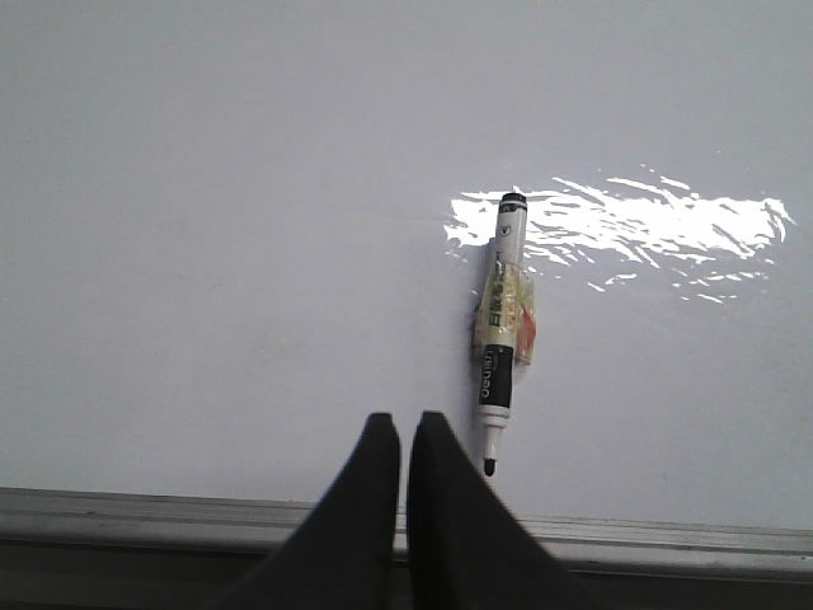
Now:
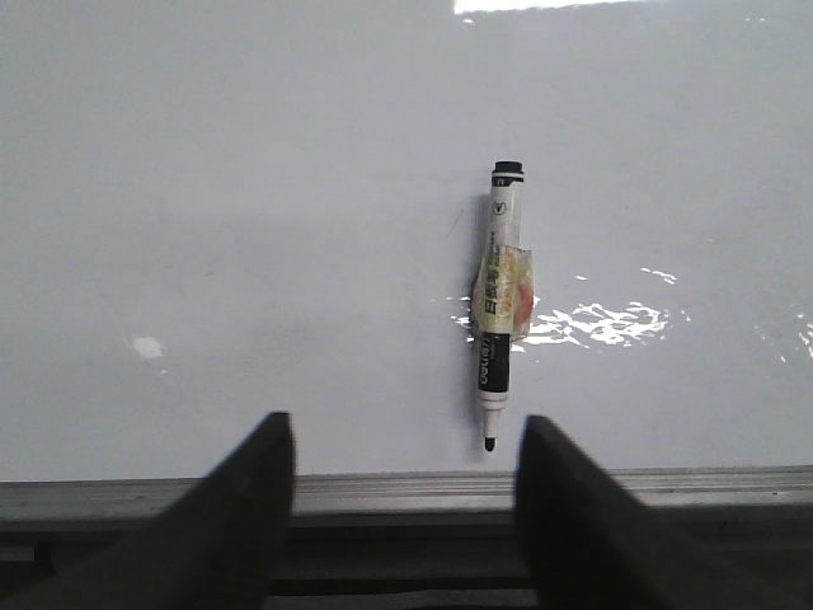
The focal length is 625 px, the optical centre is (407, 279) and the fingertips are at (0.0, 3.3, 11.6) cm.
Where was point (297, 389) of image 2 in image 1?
[289, 402]
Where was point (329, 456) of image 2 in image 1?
[313, 482]
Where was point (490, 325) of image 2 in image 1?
[493, 337]
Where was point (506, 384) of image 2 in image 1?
[508, 401]
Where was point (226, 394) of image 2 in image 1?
[211, 403]
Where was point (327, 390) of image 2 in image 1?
[320, 406]
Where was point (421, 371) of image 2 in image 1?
[418, 396]
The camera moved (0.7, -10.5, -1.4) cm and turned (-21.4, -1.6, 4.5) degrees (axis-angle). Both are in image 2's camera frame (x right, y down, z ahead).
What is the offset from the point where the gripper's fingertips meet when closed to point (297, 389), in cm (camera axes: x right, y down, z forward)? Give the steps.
Match in image 1: (289, 402)
Lens distortion: small
Corrected for the turn = (289, 402) rotated by (21.4, 1.6, -4.5) degrees = (308, 174)
Parallax in y = 174 - 389 = -215 px
Pixels from centre = 174 - 279 = -105 px
Depth = (focal length · move down - pixels from centre · move ahead) / parallax = (625 · (-10.5) - (-105) · (-1.4)) / (-215) = (-6562.5 - 147) / (-215) = -6709.5 / (-215) = 31.2 cm
Right of the camera = (x - centre x) · depth / focal length = (297 - 407) · 31.2 / 625 = -5.5 cm
Down from the camera = (y - centre y) · depth / focal length = (389 - 279) · 31.2 / 625 = 5.5 cm
Offset = (right, down, depth) - fingertips = (-5.5, 5.5, 31.2) - (0.0, 3.3, 11.6) = (-5.5, 2.2, 19.6) cm
Between the fingers? no
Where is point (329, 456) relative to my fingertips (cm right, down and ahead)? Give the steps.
Match in image 1: (313, 482)
Lens distortion: small
Corrected for the turn = (313, 482) rotated by (21.4, 1.6, -4.5) degrees = (342, 247)
Parallax in y = 247 - 456 = -209 px
Pixels from centre = 247 - 279 = -32 px
Depth = (focal length · move down - pixels from centre · move ahead) / parallax = (625 · (-10.5) - (-32) · (-1.4)) / (-209) = (-6562.5 - 44.8) / (-209) = -6607.3 / (-209) = 31.6 cm
Right of the camera = (x - centre x) · depth / focal length = (329 - 407) · 31.6 / 625 = -3.9 cm
Down from the camera = (y - centre y) · depth / focal length = (456 - 279) · 31.6 / 625 = 8.9 cm
Offset = (right, down, depth) - fingertips = (-3.9, 8.9, 31.6) - (0.0, 3.3, 11.6) = (-3.9, 5.6, 20.0) cm
Between the fingers? no
